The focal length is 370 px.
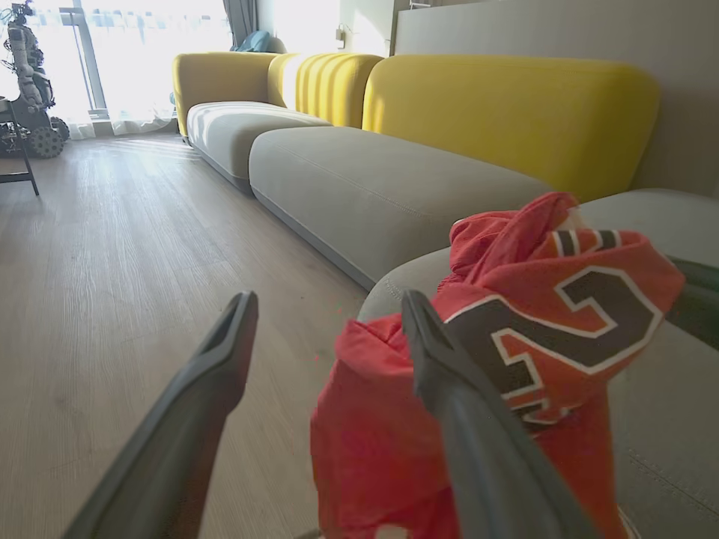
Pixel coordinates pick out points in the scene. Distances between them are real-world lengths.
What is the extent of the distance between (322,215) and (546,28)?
1111 millimetres

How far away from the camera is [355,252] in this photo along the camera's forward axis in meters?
1.068

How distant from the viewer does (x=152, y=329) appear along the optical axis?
0.953 m

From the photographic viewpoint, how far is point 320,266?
129.7cm

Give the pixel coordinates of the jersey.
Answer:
(535, 337)

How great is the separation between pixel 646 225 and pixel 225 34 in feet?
13.008

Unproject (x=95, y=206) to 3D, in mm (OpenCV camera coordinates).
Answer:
(-1288, -304, 1687)

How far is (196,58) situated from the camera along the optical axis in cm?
249.4

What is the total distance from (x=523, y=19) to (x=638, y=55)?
476 mm

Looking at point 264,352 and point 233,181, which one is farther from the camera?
point 233,181

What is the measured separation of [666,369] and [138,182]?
7.865 feet

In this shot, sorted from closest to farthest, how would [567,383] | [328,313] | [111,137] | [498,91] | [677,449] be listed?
[567,383] < [677,449] < [328,313] < [498,91] < [111,137]

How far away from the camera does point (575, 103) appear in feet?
3.486

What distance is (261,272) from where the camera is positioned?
1241 mm

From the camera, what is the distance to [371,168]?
1.084m

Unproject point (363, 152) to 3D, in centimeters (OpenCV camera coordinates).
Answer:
(1.1, -39.7, 123.4)

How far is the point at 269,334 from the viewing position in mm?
963

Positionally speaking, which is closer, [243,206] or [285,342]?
[285,342]
